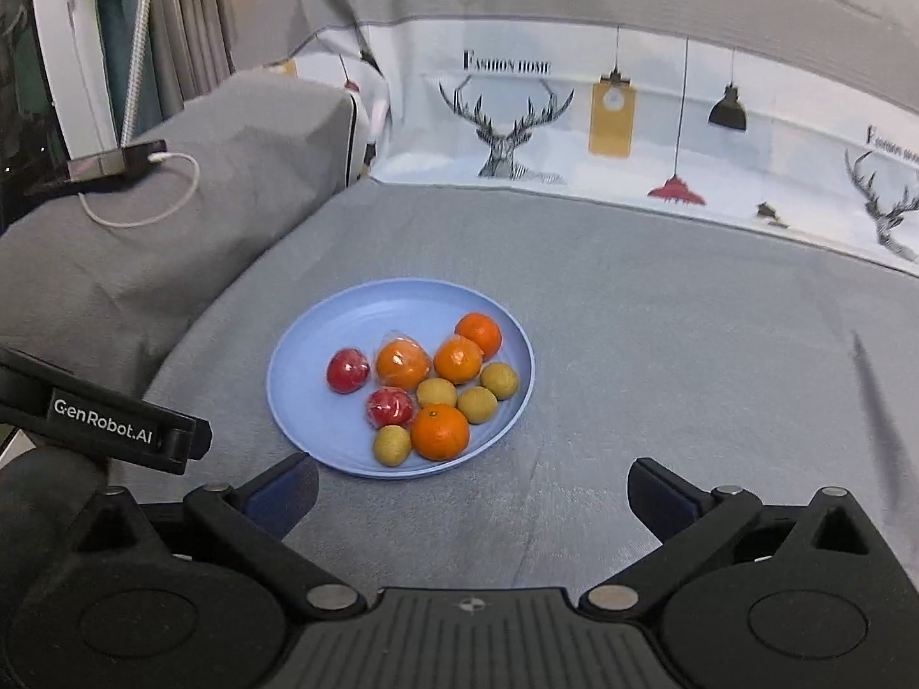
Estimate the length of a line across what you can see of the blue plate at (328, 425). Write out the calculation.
Real span ≈ 19.6 cm
Edge pixels: (267, 378), (533, 378)
Span in the image = 533 − 267 = 266 px
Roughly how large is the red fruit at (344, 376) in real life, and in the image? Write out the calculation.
Real span ≈ 3.5 cm
Edge pixels: (337, 392), (358, 350)
Span in the image = √((358 − 337)² + (392 − 350)²) = 47 px
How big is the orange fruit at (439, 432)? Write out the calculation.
Real span ≈ 3.7 cm
Edge pixels: (410, 432), (469, 432)
Span in the image = 469 − 410 = 59 px
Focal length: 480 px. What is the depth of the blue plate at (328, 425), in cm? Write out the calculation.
Depth = focal length × real span ÷ span in the image = 480 × 19.6 ÷ 266 = 35.4 cm
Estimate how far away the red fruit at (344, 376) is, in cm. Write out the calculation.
Depth = focal length × real span ÷ span in the image = 480 × 3.5 ÷ 47 = 35.7 cm
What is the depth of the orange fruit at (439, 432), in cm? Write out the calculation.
Depth = focal length × real span ÷ span in the image = 480 × 3.7 ÷ 59 = 30.1 cm
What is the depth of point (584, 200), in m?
0.574
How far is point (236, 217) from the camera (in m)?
0.396
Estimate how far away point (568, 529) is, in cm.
27.2
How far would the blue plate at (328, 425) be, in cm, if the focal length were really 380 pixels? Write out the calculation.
Depth = focal length × real span ÷ span in the image = 380 × 19.6 ÷ 266 = 28.0 cm
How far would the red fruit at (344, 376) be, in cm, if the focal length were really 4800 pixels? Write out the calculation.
Depth = focal length × real span ÷ span in the image = 4800 × 3.5 ÷ 47 = 357.4 cm
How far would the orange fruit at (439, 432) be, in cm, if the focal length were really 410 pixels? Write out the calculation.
Depth = focal length × real span ÷ span in the image = 410 × 3.7 ÷ 59 = 25.7 cm
